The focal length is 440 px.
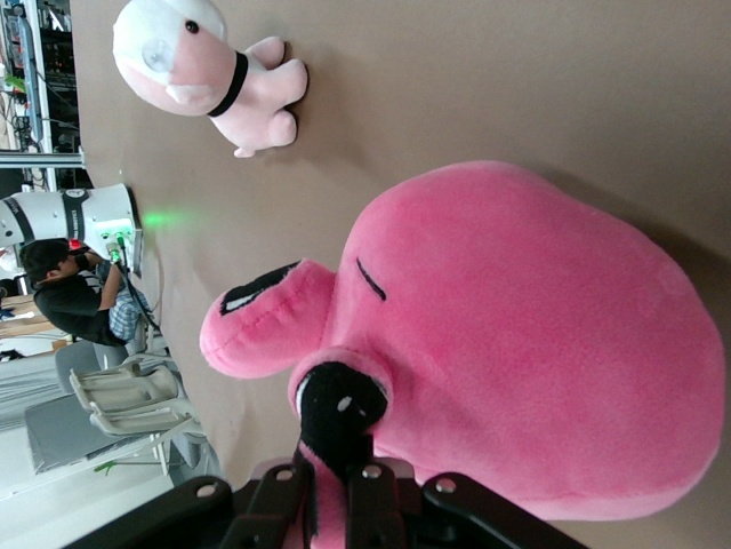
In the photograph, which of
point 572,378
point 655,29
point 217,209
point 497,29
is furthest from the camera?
point 217,209

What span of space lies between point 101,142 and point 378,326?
1473mm

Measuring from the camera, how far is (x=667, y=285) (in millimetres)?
168

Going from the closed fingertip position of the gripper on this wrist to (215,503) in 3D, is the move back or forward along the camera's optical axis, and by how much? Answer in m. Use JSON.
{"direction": "back", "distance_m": 0.059}

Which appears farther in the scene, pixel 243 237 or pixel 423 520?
pixel 243 237

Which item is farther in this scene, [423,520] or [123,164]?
[123,164]

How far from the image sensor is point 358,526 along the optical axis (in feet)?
0.292

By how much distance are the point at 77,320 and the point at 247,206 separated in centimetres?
262.5

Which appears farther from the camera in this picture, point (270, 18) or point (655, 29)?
point (270, 18)

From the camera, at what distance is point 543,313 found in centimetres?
16.1

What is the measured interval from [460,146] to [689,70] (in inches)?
5.78

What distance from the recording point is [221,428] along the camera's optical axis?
868mm

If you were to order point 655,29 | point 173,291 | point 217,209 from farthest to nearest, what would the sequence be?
point 173,291 → point 217,209 → point 655,29

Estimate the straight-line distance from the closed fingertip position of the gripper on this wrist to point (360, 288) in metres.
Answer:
0.056

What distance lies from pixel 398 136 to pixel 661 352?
28.2 cm

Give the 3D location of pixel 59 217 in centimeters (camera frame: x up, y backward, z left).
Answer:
(13.5, -101.5, 71.5)

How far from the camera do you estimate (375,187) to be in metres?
0.416

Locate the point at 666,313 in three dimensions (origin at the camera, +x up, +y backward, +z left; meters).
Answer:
(-0.014, -0.163, -0.111)

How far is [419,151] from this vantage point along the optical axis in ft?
1.208

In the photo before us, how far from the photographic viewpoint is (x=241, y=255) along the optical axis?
0.667 metres

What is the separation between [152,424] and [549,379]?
173.4 centimetres

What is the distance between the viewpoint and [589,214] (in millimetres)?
187

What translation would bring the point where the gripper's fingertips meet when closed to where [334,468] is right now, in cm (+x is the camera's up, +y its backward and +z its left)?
(0.6, 4.0, -0.1)

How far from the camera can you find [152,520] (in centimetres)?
9.8

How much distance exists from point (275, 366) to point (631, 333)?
0.130 metres

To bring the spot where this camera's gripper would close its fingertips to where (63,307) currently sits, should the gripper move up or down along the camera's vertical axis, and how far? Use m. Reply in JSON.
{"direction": "down", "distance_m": 0.119}

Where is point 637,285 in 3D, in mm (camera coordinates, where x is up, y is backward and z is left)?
(-3, -166, -102)
